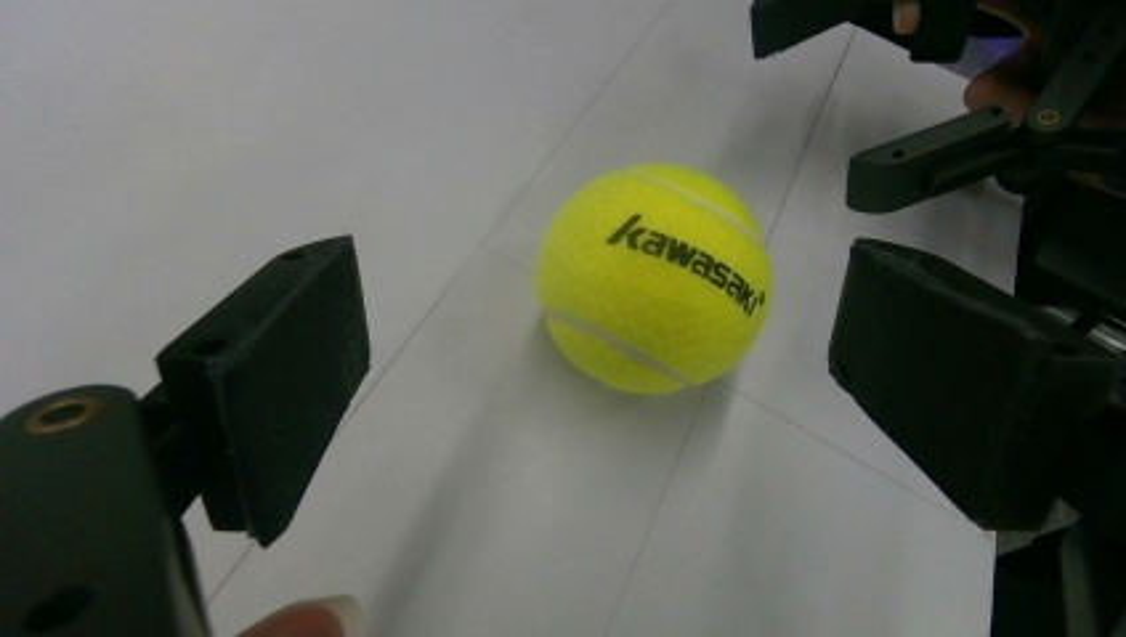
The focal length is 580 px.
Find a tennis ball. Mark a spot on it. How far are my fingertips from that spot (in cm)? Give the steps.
Where the fingertips would meet: pixel (588, 293), depth ~ 10.8 cm
Tennis ball: pixel (654, 261), depth ~ 13.9 cm
Ahead = object depth - fingertip depth = 13.9 - 10.8 = 3.1 cm
Right of the fingertips ~ 1.7 cm
Down from the fingertips ~ -0.9 cm
Distance = sqrt(ahead**2 + right**2 + down**2) = sqrt(3.1**2 + 1.7**2 + (-0.9)**2) = 3.6 cm
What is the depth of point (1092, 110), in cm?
15.9
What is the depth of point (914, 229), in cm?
25.6
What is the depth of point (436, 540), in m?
0.156
